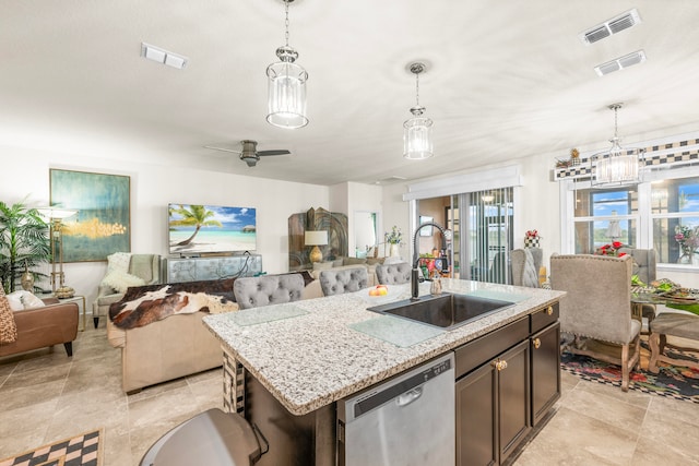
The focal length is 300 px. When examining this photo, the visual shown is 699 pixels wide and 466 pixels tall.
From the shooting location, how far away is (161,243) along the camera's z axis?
546 cm

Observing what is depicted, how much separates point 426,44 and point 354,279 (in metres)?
1.85

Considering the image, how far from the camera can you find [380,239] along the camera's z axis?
777cm

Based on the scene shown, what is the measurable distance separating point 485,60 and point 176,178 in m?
5.41

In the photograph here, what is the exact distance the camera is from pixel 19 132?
3703 mm

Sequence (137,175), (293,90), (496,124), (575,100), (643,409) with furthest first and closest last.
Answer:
(137,175)
(496,124)
(575,100)
(643,409)
(293,90)

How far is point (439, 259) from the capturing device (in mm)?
1837

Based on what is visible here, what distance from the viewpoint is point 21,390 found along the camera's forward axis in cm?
254

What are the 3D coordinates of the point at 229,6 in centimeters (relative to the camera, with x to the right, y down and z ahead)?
(-68, -129, 171)

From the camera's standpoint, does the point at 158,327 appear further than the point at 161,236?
No

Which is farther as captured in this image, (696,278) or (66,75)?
(696,278)

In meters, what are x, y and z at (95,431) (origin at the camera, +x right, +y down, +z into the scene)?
(-1.69, 1.32, 2.00)

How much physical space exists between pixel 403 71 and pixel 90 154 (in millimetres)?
5026

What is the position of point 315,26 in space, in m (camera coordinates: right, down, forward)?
(-0.22, -1.29, 1.89)

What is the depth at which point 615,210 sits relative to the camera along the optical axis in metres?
4.29

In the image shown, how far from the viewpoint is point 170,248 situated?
17.2 ft

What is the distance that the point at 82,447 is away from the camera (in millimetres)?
1855

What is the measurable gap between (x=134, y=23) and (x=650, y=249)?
552 centimetres

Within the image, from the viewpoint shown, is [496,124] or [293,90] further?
[496,124]

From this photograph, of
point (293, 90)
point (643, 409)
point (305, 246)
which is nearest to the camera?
point (293, 90)

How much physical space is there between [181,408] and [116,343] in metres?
0.74

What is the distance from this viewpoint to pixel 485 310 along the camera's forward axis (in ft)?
5.98

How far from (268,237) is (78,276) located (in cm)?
321
